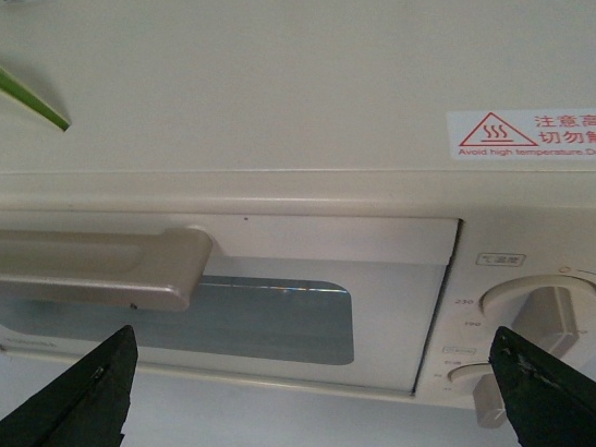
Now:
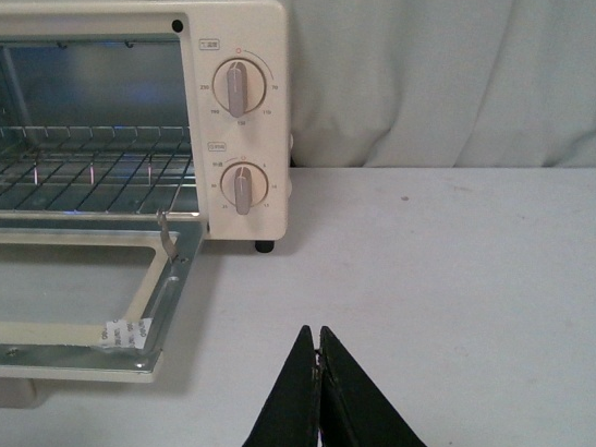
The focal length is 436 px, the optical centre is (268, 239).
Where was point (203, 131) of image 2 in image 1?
[440, 337]
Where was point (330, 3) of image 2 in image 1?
out of view
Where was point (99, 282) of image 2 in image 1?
[263, 443]
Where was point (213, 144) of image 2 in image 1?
[452, 348]
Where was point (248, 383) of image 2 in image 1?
out of view
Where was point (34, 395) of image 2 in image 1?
out of view
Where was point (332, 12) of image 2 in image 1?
out of view
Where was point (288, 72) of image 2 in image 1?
out of view
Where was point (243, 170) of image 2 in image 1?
hidden
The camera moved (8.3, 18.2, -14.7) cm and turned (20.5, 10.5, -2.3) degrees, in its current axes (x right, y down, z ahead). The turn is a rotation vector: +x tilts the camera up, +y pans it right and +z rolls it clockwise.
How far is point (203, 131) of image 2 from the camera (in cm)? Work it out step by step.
In image 1: (440, 337)
Lens distortion: small
Corrected for the turn = (440, 337) rotated by (-20.5, -10.5, 2.3) degrees = (364, 519)
Disparity in y = 519 - 131 = 388 px
Pixels from centre = 519 - 239 = 280 px
Depth = (focal length × move down - pixels from centre × move ahead) / disparity = (436 × 18.2 - 280 × (-14.7)) / 388 = (7935.2 - (-4116)) / 388 = 12051.2 / 388 = 31.1 cm
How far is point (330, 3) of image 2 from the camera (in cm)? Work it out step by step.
In image 1: out of view, so can't triangulate
Depth by eye ≈ 43.9 cm
